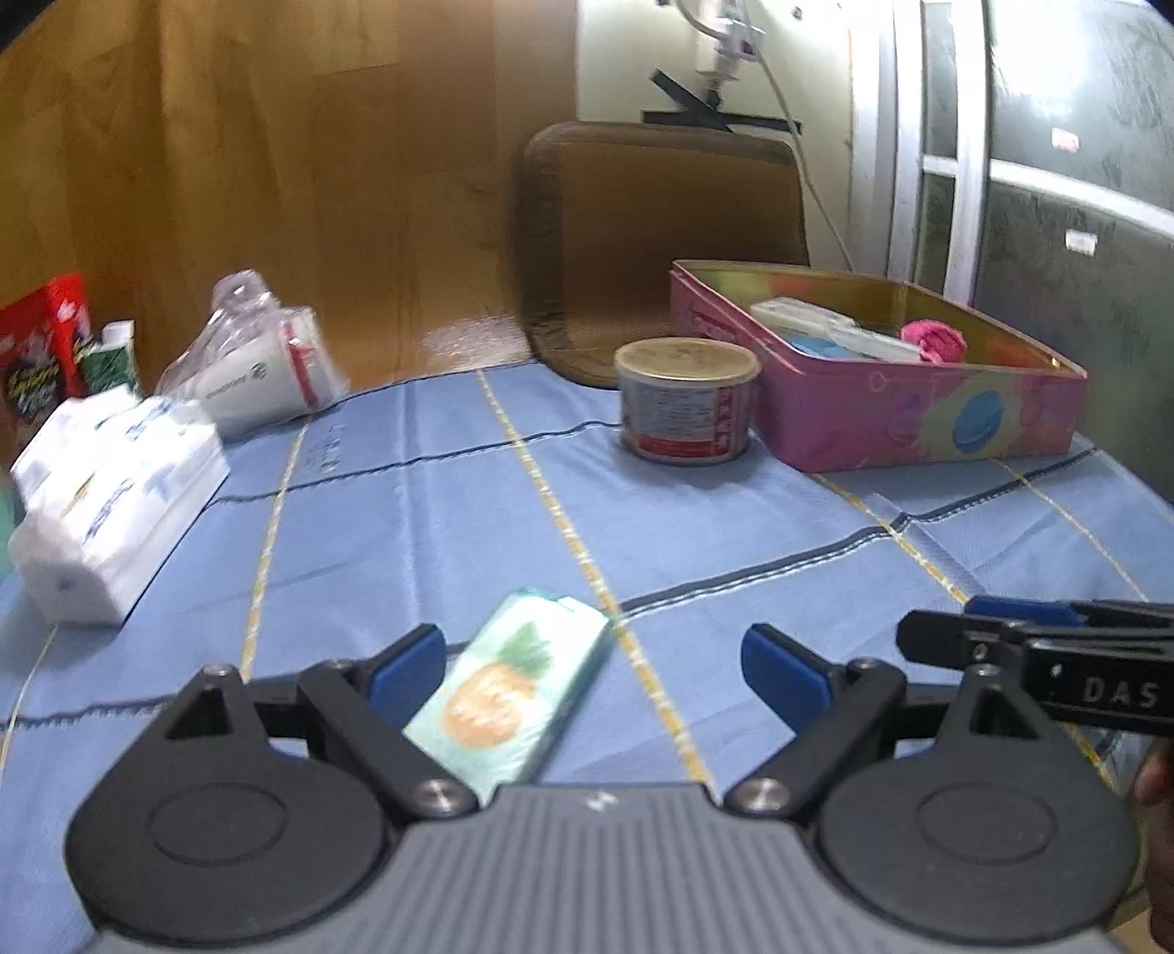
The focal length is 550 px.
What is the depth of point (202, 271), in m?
0.37
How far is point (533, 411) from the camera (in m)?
0.38
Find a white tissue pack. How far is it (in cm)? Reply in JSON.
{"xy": [136, 459], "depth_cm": 22.3}
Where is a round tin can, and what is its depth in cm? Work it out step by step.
Position in the image: (687, 392)
Opposite edges: (621, 401), (752, 401)
Size in pixels = 752 − 621 = 131 px
Actual size ≈ 7.4 cm
Distance = focal length × actual size / size in pixels = 550 × 7.4 / 131 = 31.1 cm
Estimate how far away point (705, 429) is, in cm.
29.4
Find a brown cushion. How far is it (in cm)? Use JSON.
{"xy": [617, 200], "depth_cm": 47.6}
